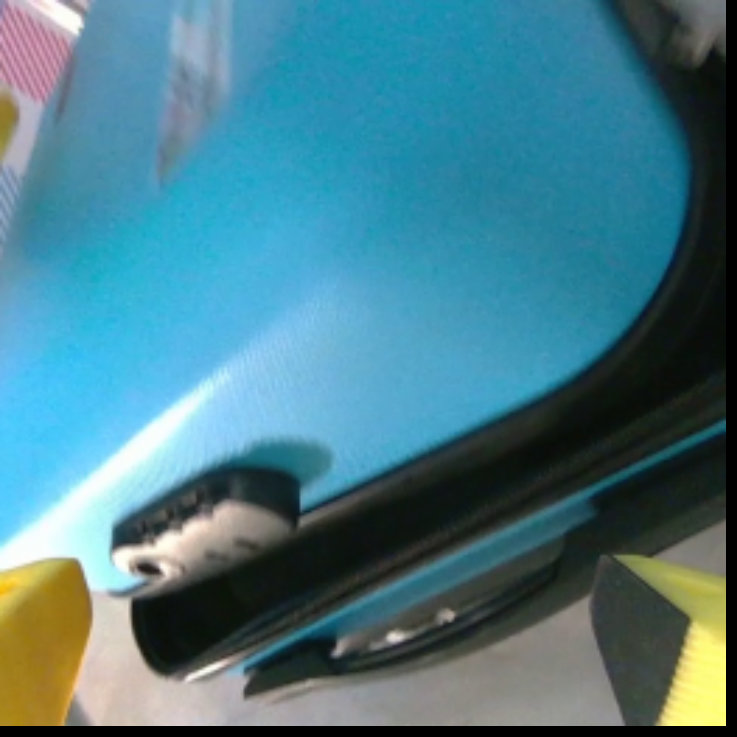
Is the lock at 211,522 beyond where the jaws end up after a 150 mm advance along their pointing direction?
no
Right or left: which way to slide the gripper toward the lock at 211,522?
left
